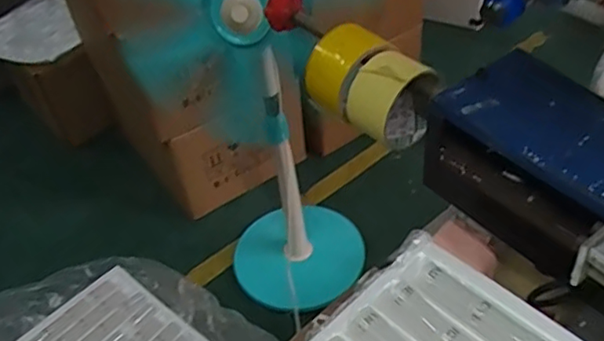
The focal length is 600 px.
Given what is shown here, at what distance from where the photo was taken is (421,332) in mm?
365

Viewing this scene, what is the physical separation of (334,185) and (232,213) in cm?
25.6

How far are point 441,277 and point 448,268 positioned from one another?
22 millimetres

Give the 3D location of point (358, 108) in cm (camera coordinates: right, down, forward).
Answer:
(5.3, -5.7, 56.4)

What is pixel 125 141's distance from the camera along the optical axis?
1.600 m

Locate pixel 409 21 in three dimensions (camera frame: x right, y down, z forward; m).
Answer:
(0.252, -0.349, 1.420)

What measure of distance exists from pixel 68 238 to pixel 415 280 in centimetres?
141.8

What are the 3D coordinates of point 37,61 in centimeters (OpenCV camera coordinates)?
(-66.9, -27.4, 152.6)

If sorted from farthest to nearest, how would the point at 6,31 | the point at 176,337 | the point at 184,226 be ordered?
the point at 6,31, the point at 184,226, the point at 176,337

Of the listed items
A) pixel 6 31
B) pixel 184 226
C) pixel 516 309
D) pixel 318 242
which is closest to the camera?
pixel 516 309

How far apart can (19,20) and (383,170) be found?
1.075 metres

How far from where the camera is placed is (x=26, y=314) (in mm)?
884

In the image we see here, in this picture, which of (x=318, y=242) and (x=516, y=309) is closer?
(x=516, y=309)

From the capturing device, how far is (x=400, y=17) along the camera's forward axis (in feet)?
4.582

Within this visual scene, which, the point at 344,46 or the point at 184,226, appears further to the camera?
the point at 184,226

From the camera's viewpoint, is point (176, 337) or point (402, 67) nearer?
point (402, 67)

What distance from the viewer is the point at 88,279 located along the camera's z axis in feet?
2.982

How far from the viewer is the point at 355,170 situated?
4.843 feet

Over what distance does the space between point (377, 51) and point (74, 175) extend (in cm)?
122.6

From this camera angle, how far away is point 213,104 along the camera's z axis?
1.261 meters

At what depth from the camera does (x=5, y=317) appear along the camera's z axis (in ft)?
2.934

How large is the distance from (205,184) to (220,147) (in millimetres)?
105

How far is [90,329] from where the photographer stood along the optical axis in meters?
0.846
